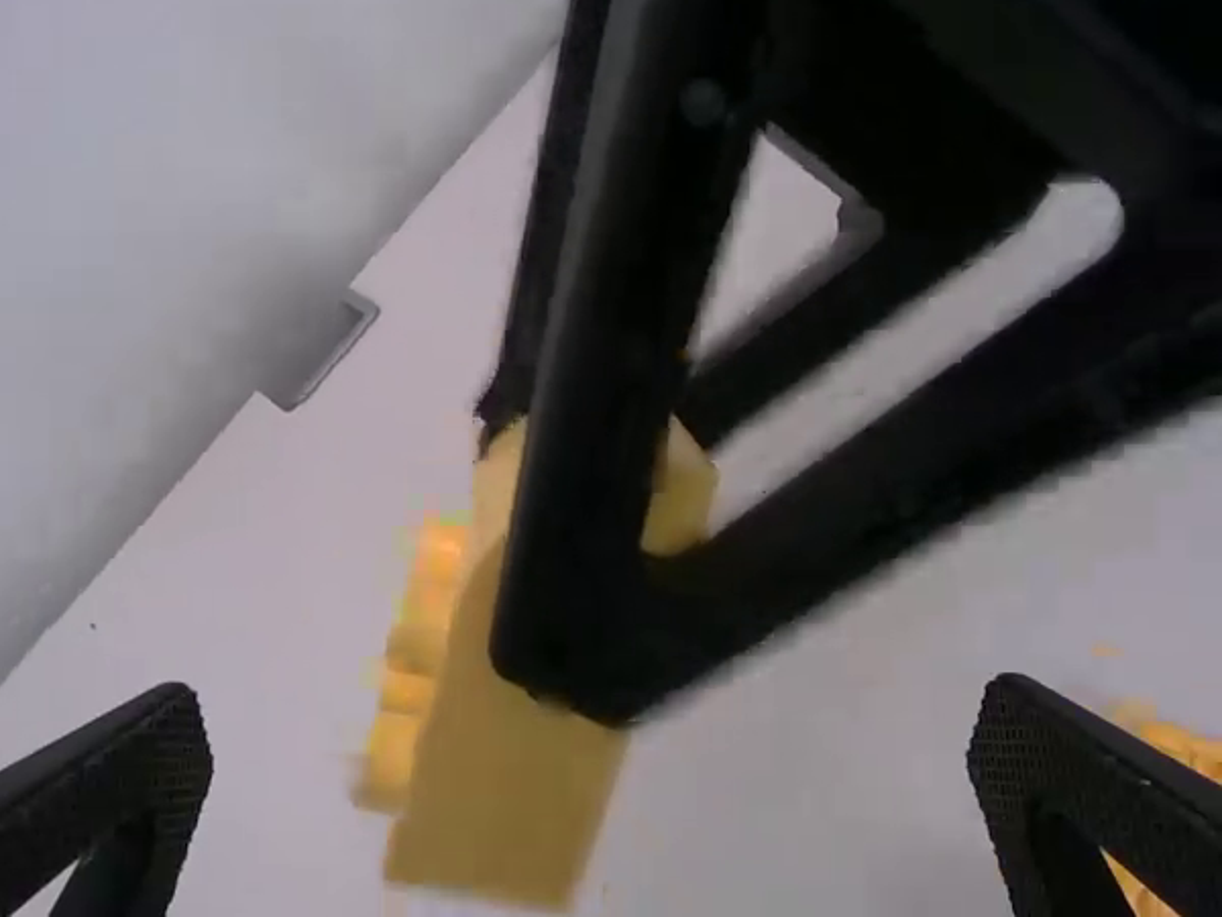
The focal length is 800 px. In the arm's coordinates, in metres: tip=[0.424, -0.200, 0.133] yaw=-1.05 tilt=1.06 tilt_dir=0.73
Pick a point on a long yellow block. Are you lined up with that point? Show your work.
Long yellow block: at (512, 775)
Where the gripper would land, going straight down: (591, 724)
Error right in the picture ≈ -0.004 m
Error up in the picture ≈ -0.008 m
Picture right, in the arm's axes = (cos(yaw), sin(yaw)) = (cos(-1.05), sin(-1.05)) = (0.498, -0.867)
Picture up, in the arm's axes = (-sin(yaw), cos(yaw)) = (0.867, 0.498)
Move = error right * picture right + error up * picture up = -0.004 * (0.498, -0.867) + (-0.008) * (0.867, 0.498) = (-0.009, -0.001) m
New position = tip + move = (0.424, -0.200) + (-0.009, -0.001) = (0.415, -0.201) m
Length of the move = sqrt((-0.009)^2 + (-0.001)^2) = 0.009 m
Lined up (within 0.02 m)? 0.009 < 0.02, so yes
